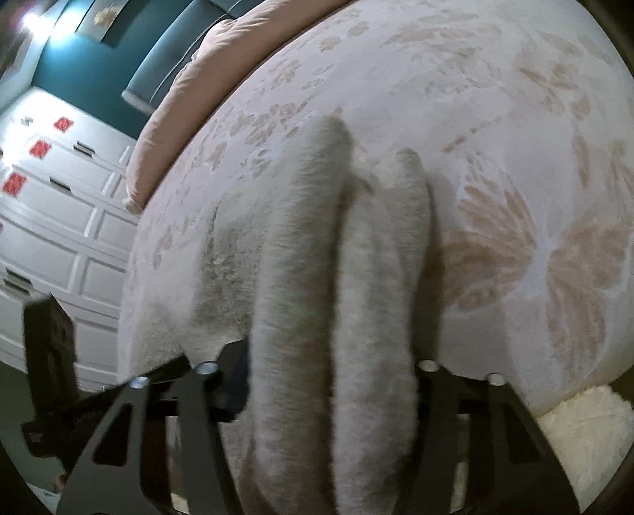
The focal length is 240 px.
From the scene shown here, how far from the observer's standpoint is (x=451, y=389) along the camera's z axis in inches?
2.50

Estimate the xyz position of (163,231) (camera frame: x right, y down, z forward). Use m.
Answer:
(-0.360, -0.069, 0.484)

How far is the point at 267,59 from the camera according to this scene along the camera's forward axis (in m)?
0.534

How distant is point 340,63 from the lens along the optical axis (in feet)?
0.838

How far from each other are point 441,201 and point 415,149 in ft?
0.151

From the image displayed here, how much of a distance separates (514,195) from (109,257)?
6.397ft

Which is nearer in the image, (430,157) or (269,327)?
(269,327)

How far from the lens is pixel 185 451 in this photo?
4.1 cm

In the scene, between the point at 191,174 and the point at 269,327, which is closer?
the point at 269,327

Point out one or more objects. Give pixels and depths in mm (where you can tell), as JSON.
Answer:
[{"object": "fluffy cream rug", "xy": [583, 432]}, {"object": "printed bed cover", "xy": [495, 119], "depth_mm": 109}, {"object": "pink duvet", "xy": [174, 119], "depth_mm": 643}, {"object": "teal wall", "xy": [91, 71]}]

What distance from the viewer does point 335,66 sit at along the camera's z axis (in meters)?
0.259

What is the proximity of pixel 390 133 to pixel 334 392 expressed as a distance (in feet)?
0.569

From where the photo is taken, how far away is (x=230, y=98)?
22.51 inches

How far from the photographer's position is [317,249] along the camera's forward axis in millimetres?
83

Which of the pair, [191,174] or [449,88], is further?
[191,174]

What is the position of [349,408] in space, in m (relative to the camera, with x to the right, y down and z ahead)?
(0.010, 0.045, 0.065)

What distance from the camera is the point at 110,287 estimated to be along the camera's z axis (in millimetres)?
1216
